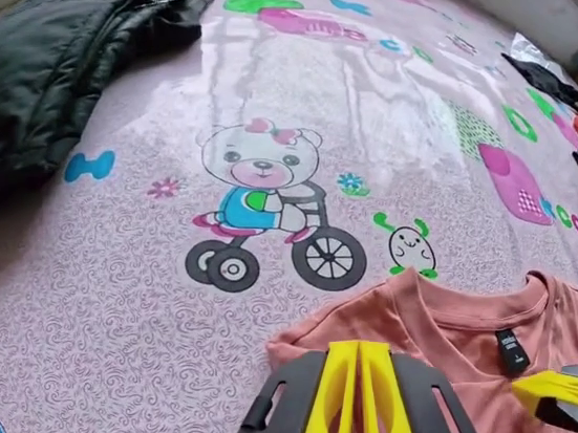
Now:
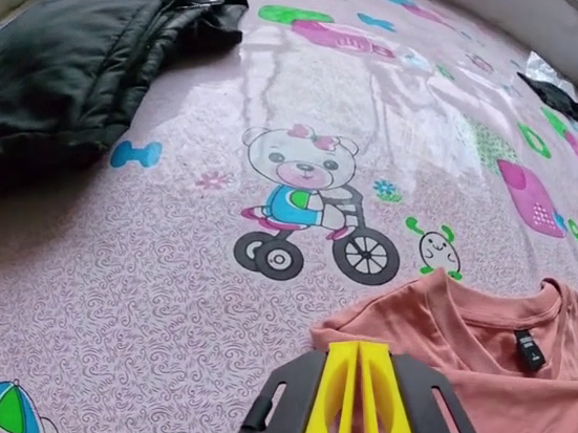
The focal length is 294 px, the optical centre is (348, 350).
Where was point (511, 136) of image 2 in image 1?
[494, 119]
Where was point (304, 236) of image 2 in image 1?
[261, 241]
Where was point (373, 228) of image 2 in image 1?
[338, 226]
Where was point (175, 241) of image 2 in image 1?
[126, 257]
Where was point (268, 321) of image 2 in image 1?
[222, 337]
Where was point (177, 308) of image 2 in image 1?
[130, 329]
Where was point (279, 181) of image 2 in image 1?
[234, 183]
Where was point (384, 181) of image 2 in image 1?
[350, 174]
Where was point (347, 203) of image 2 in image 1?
[309, 202]
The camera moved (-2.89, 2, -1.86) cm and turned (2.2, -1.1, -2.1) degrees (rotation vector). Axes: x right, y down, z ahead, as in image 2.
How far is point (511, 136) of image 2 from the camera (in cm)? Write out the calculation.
Match in image 1: (494, 119)
Lens distortion: too large to triangulate
Estimated depth ≈ 48.0 cm
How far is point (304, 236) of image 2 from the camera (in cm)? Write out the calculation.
Match in image 1: (261, 241)
Lens distortion: too large to triangulate
Estimated depth ≈ 27.6 cm
